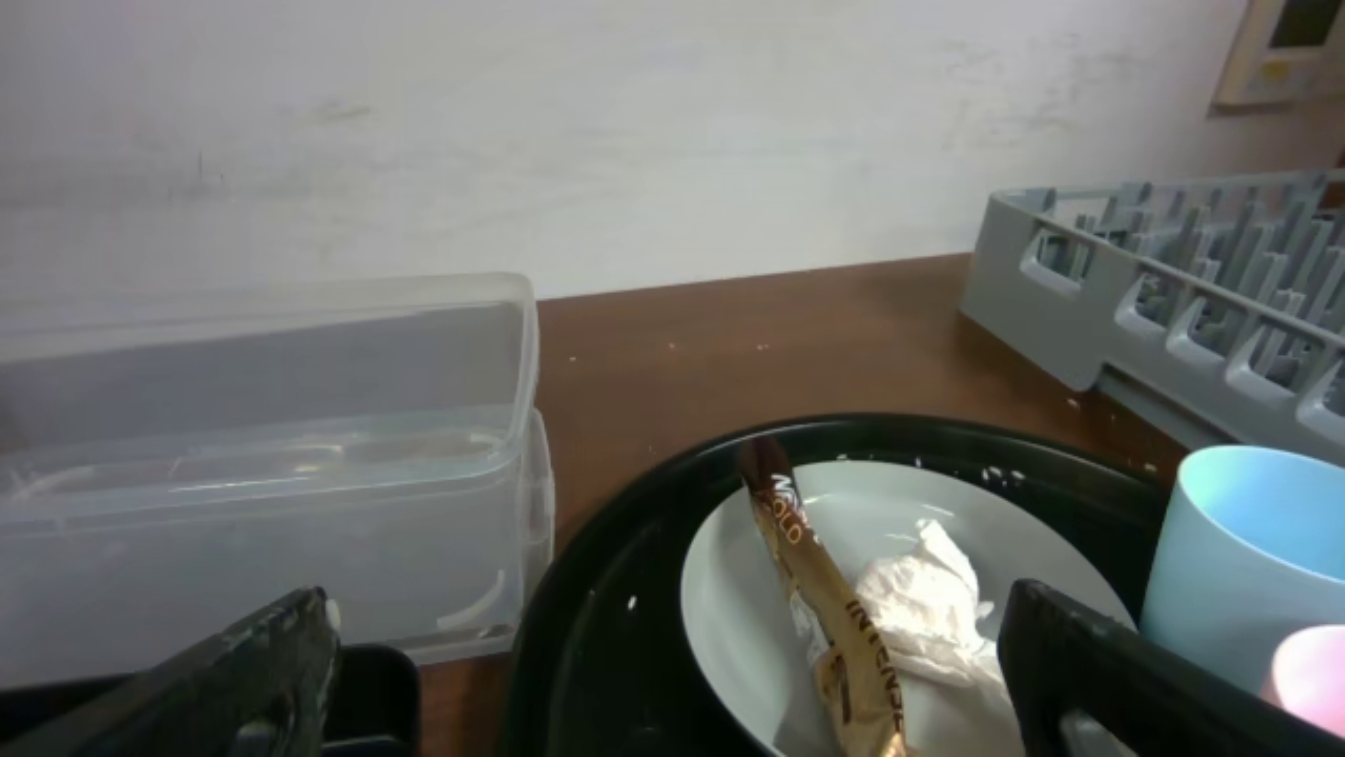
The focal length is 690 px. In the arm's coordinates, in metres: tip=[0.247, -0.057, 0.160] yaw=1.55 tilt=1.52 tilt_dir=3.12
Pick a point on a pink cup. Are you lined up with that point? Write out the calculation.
Pink cup: pixel (1306, 682)
Going straight down, the gripper lands: below the picture
Gap right in the picture ~ 0.179 m
Gap up in the picture ~ 0.059 m
Picture right, in the arm's axes = (cos(yaw), sin(yaw)) = (cos(1.55), sin(1.55)) = (0.021, 1.000)
Picture up, in the arm's axes = (-sin(yaw), cos(yaw)) = (-1.000, 0.021)
Move = gap right * picture right + gap up * picture up = 0.179 * (0.021, 1.000) + 0.059 * (-1.000, 0.021) = (-0.055, 0.180) m
New position = tip + move = (0.247, -0.057) + (-0.055, 0.180) = (0.192, 0.123) m
Distance to move = sqrt((-0.055)**2 + 0.180**2) = 0.188 m
Lined up (within 0.02 m)? 0.188 >= 0.02, so no
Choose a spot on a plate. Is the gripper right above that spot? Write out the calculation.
Plate: pixel (866, 497)
Going straight down, the gripper lands: below the picture
Gap right in the picture ~ 0.105 m
Gap up in the picture ~ 0.226 m
Picture right, in the arm's axes = (cos(yaw), sin(yaw)) = (cos(1.55), sin(1.55)) = (0.021, 1.000)
Picture up, in the arm's axes = (-sin(yaw), cos(yaw)) = (-1.000, 0.021)
Move = gap right * picture right + gap up * picture up = 0.105 * (0.021, 1.000) + 0.226 * (-1.000, 0.021) = (-0.224, 0.110) m
New position = tip + move = (0.247, -0.057) + (-0.224, 0.110) = (0.023, 0.053) m
Distance to move = sqrt((-0.224)**2 + 0.110**2) = 0.250 m
Lined up (within 0.02 m)? 0.250 >= 0.02, so no
